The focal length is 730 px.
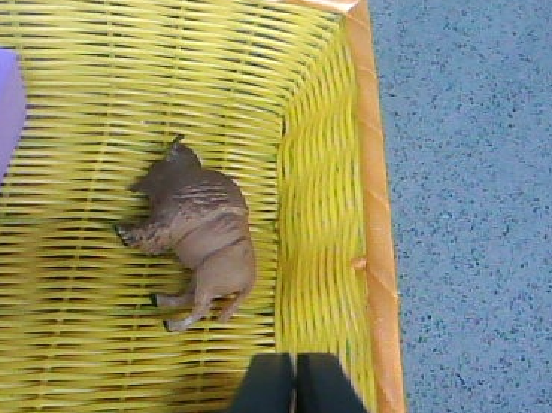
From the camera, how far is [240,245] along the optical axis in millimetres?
348

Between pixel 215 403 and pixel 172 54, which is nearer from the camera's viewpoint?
pixel 215 403

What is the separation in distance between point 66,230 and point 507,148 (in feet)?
0.833

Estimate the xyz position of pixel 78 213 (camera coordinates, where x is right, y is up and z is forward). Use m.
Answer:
(-0.098, -0.004, 0.367)

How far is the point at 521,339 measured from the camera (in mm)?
379

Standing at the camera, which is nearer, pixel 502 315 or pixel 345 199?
pixel 345 199

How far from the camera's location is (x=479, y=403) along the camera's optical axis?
1.181 feet

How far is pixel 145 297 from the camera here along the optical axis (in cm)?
35.4

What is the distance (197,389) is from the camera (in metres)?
0.338

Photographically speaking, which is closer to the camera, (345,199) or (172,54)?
(345,199)

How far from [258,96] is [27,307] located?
165 mm

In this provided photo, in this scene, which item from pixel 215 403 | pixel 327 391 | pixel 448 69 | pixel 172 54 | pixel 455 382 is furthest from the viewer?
pixel 448 69

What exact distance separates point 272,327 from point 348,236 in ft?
0.200

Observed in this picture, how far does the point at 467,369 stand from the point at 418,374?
2.6cm

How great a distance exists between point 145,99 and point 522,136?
222mm

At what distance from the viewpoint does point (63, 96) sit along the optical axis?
39.3 centimetres

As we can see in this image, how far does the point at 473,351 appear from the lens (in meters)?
0.372

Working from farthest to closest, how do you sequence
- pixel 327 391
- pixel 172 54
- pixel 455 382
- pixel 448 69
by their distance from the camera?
1. pixel 448 69
2. pixel 172 54
3. pixel 455 382
4. pixel 327 391

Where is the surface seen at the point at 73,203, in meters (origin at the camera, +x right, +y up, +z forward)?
(-0.101, 0.001, 0.370)

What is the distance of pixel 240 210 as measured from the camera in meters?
0.355

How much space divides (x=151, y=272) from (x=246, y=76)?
4.78 inches

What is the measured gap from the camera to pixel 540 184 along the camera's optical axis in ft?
1.393

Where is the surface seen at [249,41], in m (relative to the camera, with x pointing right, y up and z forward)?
(-0.014, 0.088, 0.393)
